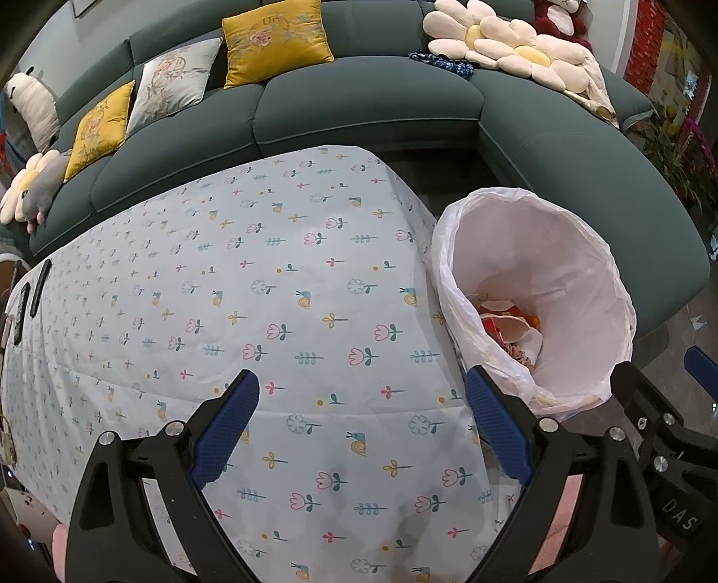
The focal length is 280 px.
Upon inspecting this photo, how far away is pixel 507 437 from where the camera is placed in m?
0.07

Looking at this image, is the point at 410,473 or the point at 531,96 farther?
the point at 531,96

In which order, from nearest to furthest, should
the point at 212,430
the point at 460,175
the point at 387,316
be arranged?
the point at 212,430 → the point at 387,316 → the point at 460,175

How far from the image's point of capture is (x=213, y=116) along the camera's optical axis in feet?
2.09

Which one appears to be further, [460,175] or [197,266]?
[460,175]

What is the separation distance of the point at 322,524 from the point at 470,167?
120.4cm

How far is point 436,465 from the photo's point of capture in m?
0.17

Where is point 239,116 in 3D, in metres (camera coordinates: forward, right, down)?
(0.633, -0.352, -0.510)

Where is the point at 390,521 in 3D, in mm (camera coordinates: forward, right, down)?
(155, 23, 176)

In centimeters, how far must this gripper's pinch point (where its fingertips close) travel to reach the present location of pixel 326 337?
10.9

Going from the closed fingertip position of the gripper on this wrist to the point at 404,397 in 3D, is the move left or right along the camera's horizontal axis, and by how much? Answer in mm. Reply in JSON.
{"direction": "right", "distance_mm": 35}

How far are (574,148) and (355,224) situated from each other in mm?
621

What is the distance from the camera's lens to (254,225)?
30.8 centimetres

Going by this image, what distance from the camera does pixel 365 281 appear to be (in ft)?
0.85

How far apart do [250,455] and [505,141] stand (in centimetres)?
81.3

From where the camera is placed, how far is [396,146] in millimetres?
774

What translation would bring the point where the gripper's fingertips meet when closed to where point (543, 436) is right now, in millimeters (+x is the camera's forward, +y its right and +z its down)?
(-71, 54, 8)

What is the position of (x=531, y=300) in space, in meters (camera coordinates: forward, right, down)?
(0.378, 0.272, 0.015)

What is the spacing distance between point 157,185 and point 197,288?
68.5 cm

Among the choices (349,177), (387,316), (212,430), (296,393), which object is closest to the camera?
(212,430)

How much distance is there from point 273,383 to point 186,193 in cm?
34.7

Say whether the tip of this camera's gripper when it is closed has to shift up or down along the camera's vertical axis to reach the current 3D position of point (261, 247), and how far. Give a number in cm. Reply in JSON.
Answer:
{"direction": "up", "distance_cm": 8.2}

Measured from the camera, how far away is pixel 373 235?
11.28 inches

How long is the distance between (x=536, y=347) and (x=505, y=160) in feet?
1.66

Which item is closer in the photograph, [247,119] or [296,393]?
[296,393]

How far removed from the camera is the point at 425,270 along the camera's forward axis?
26.1 cm

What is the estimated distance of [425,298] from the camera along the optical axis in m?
0.25
